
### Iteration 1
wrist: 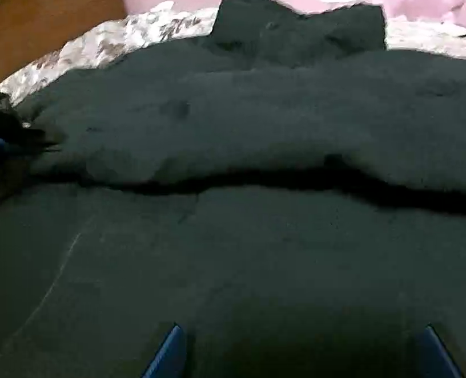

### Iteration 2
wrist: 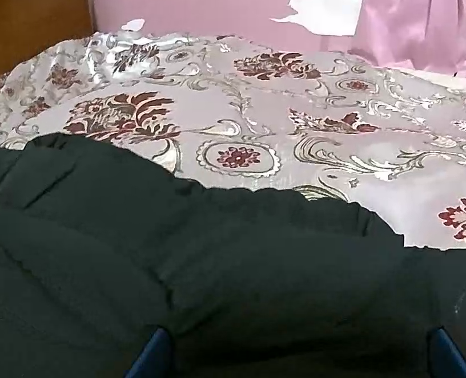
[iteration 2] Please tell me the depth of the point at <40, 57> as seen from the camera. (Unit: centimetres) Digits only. 102.8
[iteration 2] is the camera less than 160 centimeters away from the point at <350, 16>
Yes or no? yes
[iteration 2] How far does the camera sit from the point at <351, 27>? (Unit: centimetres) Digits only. 93.0
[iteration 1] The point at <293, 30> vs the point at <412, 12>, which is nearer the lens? point at <293, 30>
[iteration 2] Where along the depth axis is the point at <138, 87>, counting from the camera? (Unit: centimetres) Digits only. 51.0
